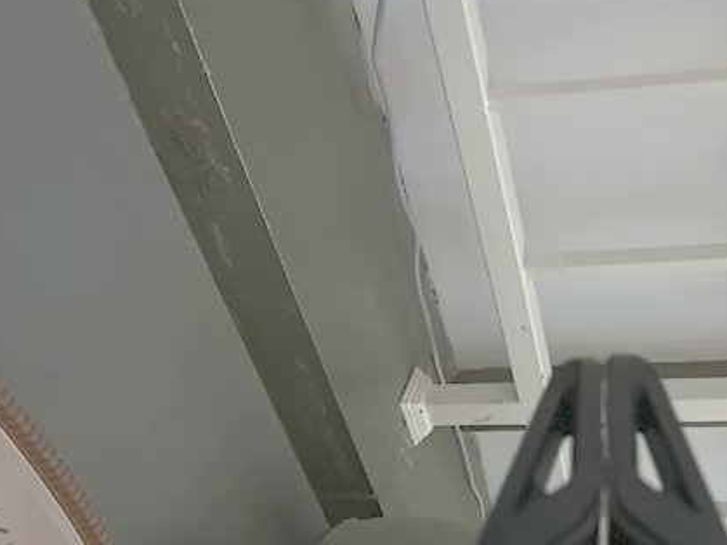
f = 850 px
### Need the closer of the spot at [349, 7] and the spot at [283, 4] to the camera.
The spot at [283, 4]

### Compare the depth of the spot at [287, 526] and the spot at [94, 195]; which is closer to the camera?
The spot at [94, 195]

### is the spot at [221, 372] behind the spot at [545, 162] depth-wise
No

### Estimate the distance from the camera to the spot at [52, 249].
27.0 inches

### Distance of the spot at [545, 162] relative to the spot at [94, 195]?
22.7 inches

